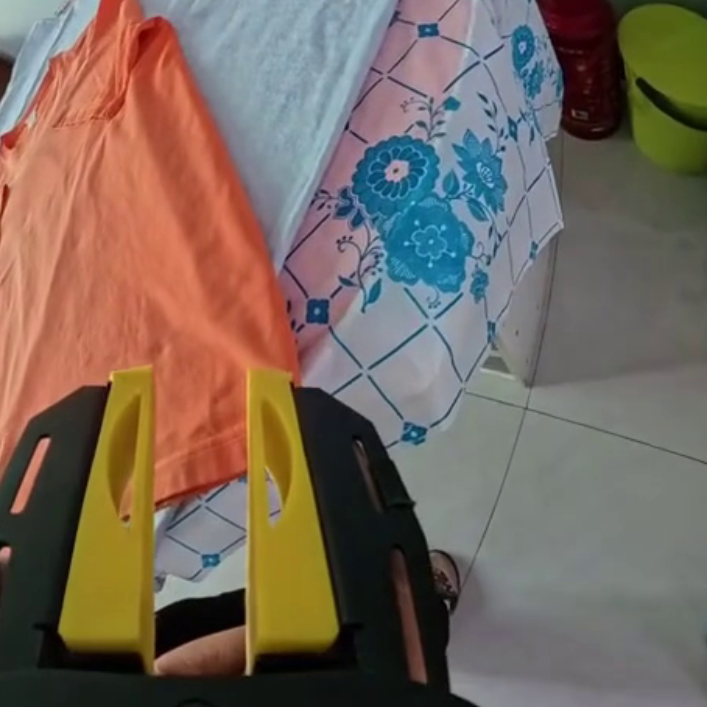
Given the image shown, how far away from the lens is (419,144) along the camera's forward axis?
7.63 inches

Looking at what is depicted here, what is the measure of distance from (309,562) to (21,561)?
49 millimetres

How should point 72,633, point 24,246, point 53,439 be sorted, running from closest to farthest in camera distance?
point 72,633, point 53,439, point 24,246

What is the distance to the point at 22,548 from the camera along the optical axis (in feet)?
0.17

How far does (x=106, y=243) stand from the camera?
293mm

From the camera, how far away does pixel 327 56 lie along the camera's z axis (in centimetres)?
22.7

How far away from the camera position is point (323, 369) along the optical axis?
197 millimetres

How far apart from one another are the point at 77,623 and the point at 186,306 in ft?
0.65

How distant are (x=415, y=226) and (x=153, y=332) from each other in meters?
0.16

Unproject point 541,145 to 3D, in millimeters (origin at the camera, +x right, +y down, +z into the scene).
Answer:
(119, -122, 245)

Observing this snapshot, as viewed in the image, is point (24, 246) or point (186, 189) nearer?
point (186, 189)

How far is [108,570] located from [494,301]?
0.21m

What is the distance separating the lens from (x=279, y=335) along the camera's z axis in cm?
19.1

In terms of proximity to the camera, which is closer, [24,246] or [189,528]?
[189,528]

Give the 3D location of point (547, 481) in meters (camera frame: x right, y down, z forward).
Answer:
(0.376, 0.225, 0.786)

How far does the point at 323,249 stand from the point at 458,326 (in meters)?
0.07

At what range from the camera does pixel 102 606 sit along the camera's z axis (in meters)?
0.05

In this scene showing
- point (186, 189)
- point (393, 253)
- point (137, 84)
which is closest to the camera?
point (393, 253)

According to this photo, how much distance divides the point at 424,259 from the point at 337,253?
0.133 feet

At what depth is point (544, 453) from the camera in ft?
2.62

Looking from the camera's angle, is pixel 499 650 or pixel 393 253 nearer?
pixel 393 253

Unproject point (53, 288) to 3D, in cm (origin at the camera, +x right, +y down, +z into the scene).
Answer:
(-26.1, -6.4, 32.3)

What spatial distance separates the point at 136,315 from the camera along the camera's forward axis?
257 mm
